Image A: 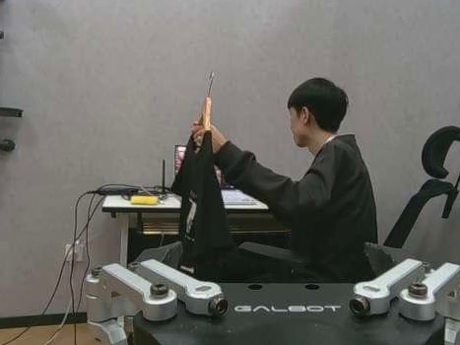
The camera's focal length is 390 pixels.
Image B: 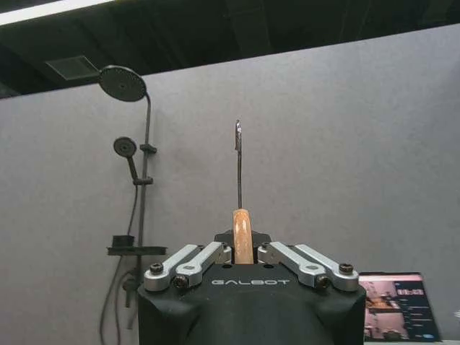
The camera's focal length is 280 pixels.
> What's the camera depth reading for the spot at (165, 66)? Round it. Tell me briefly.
Somewhere near 4.2 m.
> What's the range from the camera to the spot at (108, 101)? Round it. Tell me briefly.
I'd estimate 1.8 m.
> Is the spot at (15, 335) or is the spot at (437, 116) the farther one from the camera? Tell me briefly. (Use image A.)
the spot at (15, 335)
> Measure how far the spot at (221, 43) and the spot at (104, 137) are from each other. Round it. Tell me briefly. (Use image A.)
Roughly 0.8 m.
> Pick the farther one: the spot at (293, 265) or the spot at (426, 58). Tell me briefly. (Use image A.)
The spot at (426, 58) lies farther out.
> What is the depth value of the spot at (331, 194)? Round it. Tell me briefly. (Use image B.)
Its depth is about 1.3 m.
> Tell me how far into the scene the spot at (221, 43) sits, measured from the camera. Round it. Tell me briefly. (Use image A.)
Approximately 2.2 m.
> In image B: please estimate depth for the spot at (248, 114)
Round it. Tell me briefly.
1.6 m.
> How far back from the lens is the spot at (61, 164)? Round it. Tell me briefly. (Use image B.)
Roughly 1.7 m from the viewpoint.
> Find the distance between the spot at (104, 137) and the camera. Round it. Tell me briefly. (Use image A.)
Around 2.1 m.
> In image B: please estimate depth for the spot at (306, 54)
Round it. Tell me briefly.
I'd say 1.6 m.
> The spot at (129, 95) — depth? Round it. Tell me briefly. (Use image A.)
Depth: 2.1 m.
